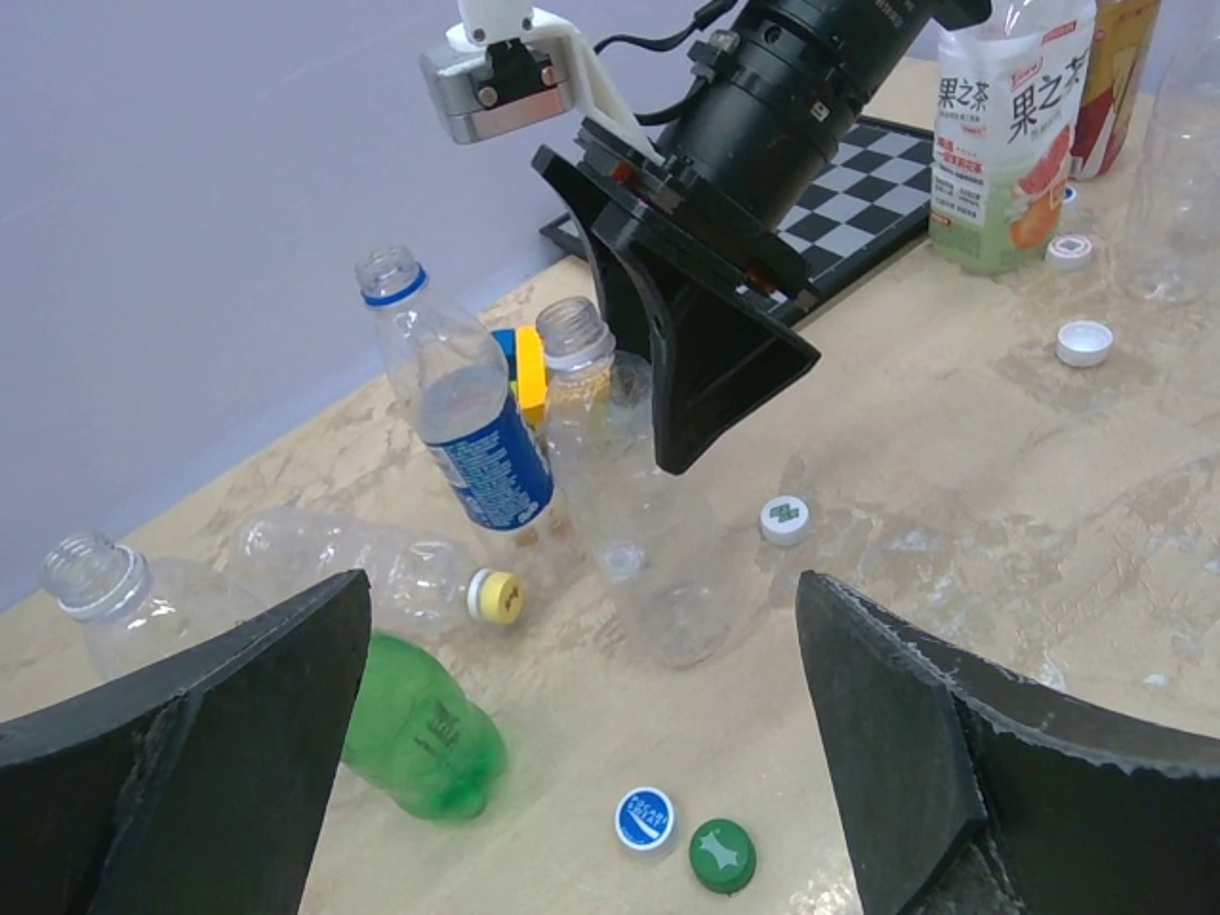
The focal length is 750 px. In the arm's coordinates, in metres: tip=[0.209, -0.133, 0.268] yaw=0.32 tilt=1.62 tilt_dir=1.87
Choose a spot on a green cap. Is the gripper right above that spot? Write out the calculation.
Green cap: pixel (721, 849)
Going straight down, the gripper lands at: (755, 913)
Offset right in the image ≈ -0.010 m
Offset up in the image ≈ 0.024 m
Image right, in the arm's axes = (cos(yaw), sin(yaw)) = (cos(0.32), sin(0.32)) = (0.949, 0.315)
Image up, in the arm's axes = (-sin(yaw), cos(yaw)) = (-0.315, 0.949)
Move = offset right × image right + offset up × image up = -0.010 × (0.949, 0.315) + 0.024 × (-0.315, 0.949) = (-0.017, 0.020) m
New position = tip + move = (0.209, -0.133) + (-0.017, 0.020) = (0.192, -0.113) m
Distance to move = √((-0.017)² + 0.020²) = 0.026 m
Lined up (within 0.02 m)? 0.026 ≥ 0.02, so no
